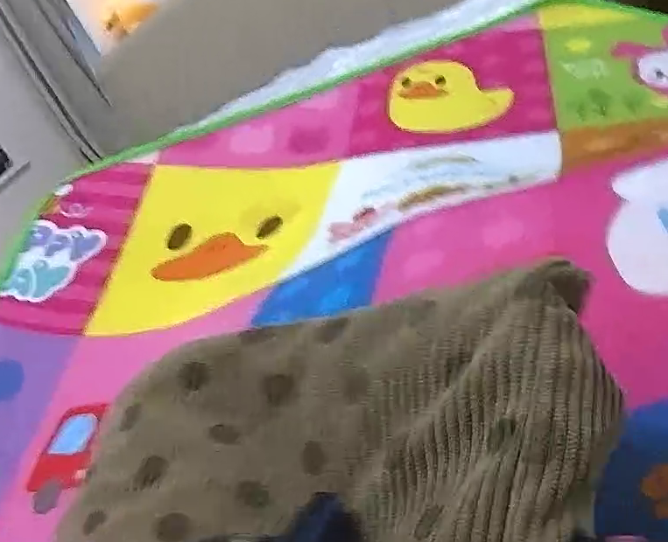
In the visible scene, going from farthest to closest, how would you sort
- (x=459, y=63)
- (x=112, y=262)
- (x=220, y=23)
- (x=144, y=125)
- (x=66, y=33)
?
(x=66, y=33) → (x=144, y=125) → (x=220, y=23) → (x=459, y=63) → (x=112, y=262)

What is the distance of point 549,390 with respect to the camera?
12.6 cm

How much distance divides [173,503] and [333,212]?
364mm

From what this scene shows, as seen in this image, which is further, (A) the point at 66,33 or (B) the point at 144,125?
(A) the point at 66,33

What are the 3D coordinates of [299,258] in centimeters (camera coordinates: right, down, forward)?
(-2.4, -0.9, 44.9)

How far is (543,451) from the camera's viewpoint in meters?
0.118

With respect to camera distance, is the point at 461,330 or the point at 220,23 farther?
the point at 220,23

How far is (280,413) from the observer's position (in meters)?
0.161

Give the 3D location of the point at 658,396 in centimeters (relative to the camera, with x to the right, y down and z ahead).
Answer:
(9.8, 3.7, 17.7)

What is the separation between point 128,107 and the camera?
182.8 cm

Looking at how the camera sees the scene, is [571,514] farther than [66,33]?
No

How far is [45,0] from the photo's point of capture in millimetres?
2346

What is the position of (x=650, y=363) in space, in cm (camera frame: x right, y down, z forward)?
(10.1, 2.8, 18.9)

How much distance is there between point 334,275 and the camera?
0.357 m

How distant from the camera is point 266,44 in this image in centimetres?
141.3

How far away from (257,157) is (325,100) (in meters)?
0.097

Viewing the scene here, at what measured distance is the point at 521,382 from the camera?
0.130m

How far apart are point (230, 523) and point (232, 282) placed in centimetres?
33.3

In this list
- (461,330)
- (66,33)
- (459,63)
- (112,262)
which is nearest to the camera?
(461,330)

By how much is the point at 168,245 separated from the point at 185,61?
1193 millimetres

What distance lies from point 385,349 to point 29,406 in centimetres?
37.0

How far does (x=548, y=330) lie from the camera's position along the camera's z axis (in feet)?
0.443

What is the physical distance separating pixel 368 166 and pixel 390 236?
0.194 meters
